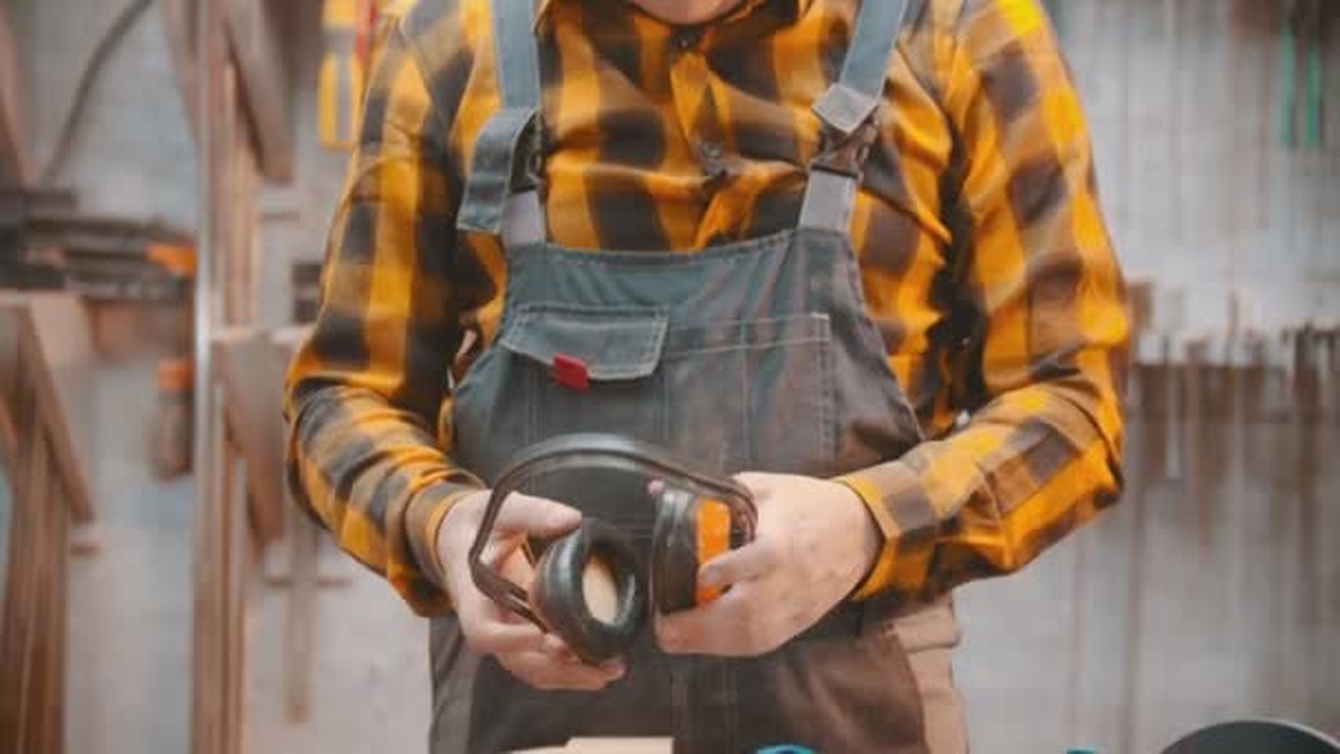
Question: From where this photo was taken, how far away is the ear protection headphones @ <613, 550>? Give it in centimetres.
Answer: About 144.6 cm

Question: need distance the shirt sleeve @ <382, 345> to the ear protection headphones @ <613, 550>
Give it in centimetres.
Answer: About 35.2 cm

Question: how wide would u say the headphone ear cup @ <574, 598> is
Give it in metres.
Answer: About 0.066 m

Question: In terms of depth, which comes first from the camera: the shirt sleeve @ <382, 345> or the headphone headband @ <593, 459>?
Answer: The headphone headband

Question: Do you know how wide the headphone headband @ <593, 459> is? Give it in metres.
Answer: About 0.153 m

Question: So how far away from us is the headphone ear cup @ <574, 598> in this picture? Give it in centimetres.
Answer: About 138.5 cm

